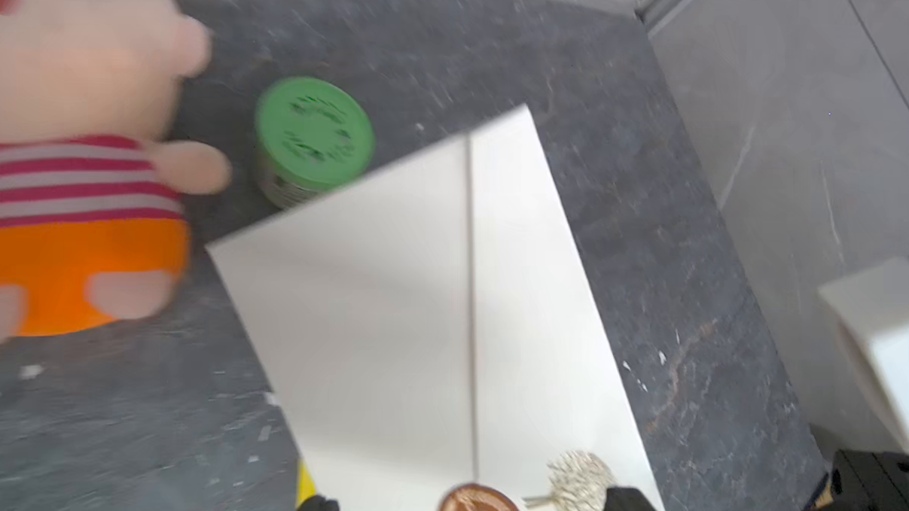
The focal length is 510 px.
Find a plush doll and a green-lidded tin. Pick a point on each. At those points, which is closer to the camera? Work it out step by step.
Plush doll: at (39, 121), depth ≈ 22.1 cm
Green-lidded tin: at (312, 135), depth ≈ 30.7 cm
Comparison: 22.1 < 30.7
Closer: plush doll
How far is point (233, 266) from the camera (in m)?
0.14
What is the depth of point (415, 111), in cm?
42.1
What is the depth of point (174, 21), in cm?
26.7
